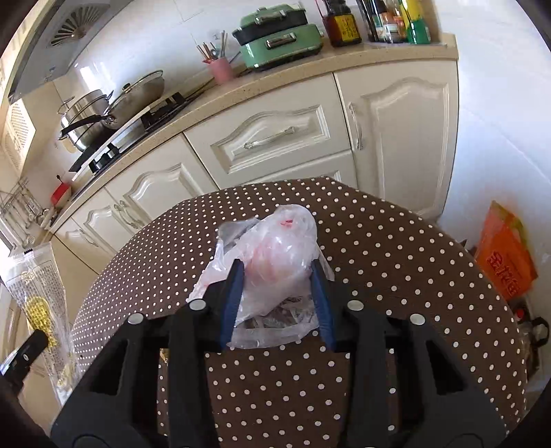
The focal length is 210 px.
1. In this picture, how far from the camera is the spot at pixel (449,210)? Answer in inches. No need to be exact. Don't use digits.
Twenty-seven inches.
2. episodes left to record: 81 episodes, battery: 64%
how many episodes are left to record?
81 episodes
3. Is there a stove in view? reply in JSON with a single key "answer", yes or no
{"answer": "yes"}
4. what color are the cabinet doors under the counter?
White or cream
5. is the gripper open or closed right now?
Open
